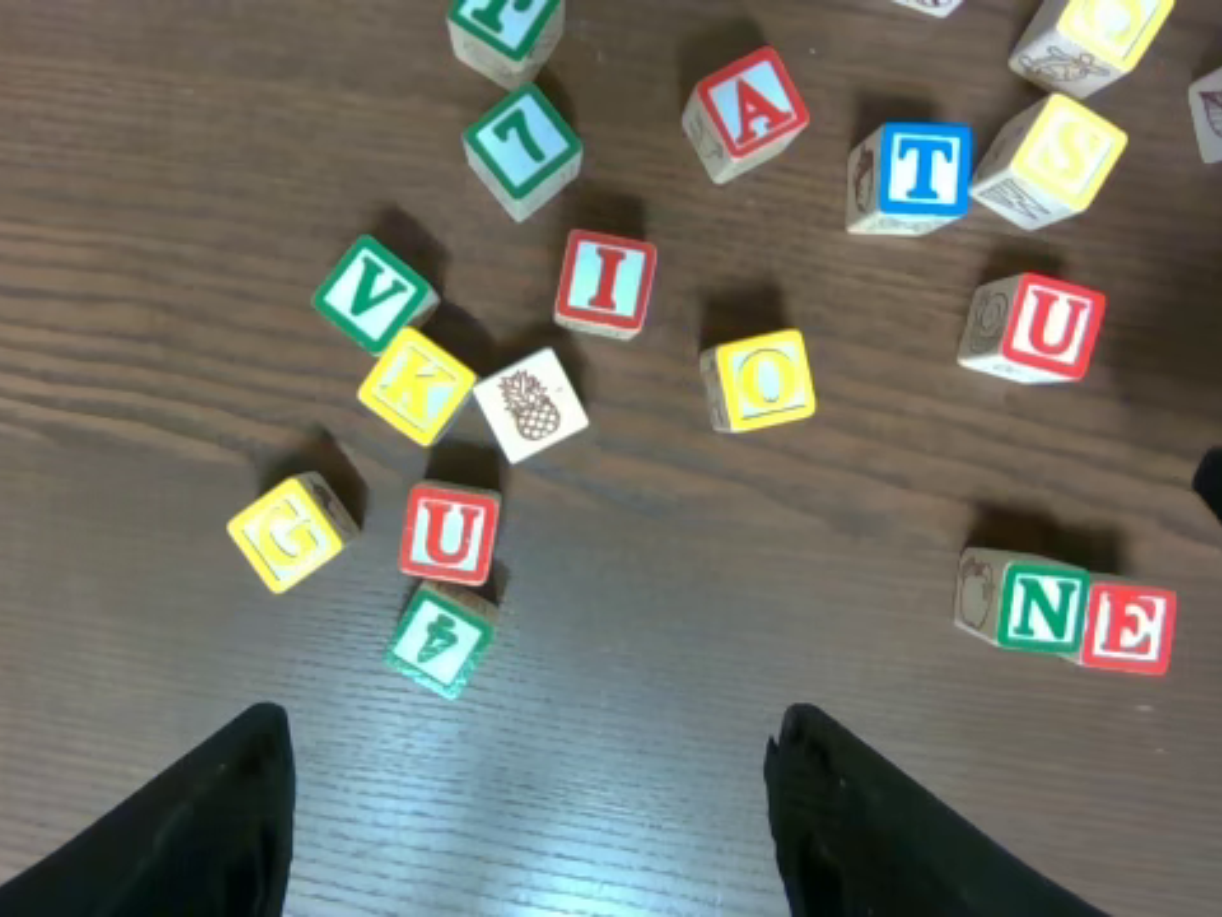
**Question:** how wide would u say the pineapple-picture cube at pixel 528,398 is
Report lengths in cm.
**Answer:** 2.9 centimetres

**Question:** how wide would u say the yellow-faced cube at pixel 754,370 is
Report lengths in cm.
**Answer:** 3.4 centimetres

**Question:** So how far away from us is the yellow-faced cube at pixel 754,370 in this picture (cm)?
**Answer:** 27.7 centimetres

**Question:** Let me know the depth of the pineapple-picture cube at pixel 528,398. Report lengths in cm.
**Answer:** 27.8 centimetres

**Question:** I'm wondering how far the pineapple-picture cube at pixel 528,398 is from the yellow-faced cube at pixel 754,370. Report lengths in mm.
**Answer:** 76 millimetres

